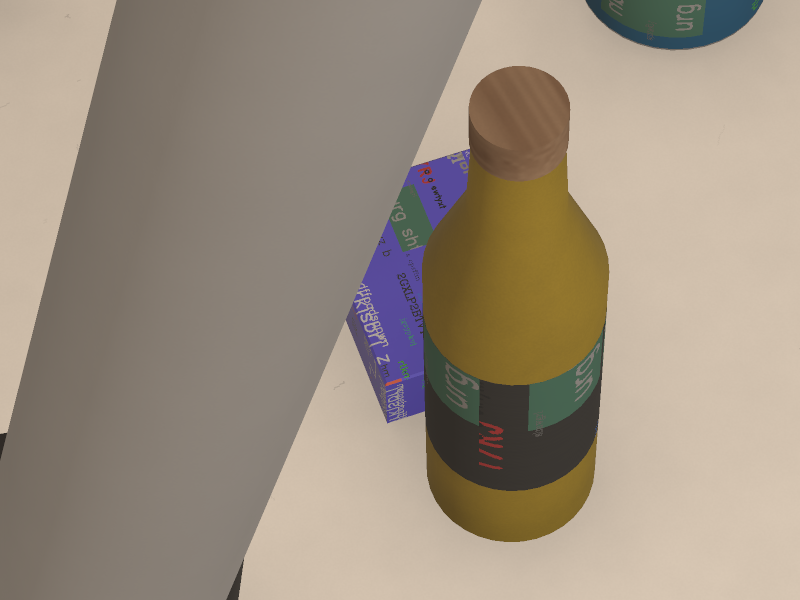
Input: Out of the point at (485, 357) and the point at (241, 536), which is closer in?
Output: the point at (241, 536)
Input: Out of the point at (59, 361) and the point at (439, 380), which is closer in?
Output: the point at (59, 361)
Input: For the log: distance between the point at (562, 492) and the bottle at pixel (514, 322)? Measure in cm.
Output: roughly 12.3cm
Input: Depth reading at the bottle at pixel (514, 322)? Measure in cm.
Output: roughly 102.6cm
Input: Range to the point at (548, 457)? Measure in cm.
Output: roughly 110.2cm
